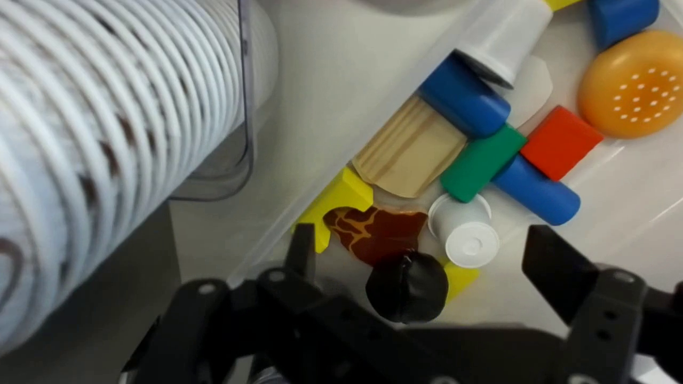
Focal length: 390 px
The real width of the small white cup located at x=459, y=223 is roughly 4 cm.
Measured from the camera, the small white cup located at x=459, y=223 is 28 cm away.
